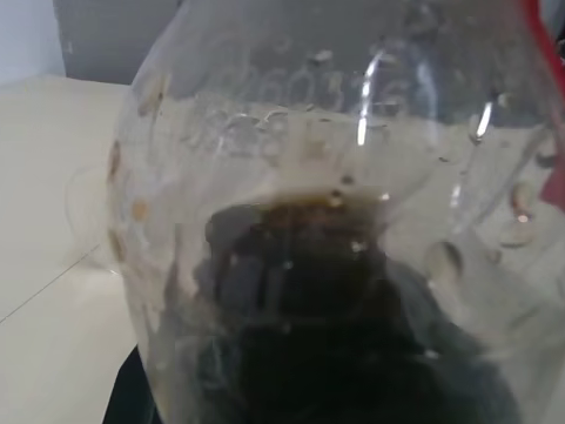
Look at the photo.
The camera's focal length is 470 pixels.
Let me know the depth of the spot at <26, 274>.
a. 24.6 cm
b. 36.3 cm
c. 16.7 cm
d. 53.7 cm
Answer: a
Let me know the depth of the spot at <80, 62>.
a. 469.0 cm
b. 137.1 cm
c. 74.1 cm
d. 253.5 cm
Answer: c
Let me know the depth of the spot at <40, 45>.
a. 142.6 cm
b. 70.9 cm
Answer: b
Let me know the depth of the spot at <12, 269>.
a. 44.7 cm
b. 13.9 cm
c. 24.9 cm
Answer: c
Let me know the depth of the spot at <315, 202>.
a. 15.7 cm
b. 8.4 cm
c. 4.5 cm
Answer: a
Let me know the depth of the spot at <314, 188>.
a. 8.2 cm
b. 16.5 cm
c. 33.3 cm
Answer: b
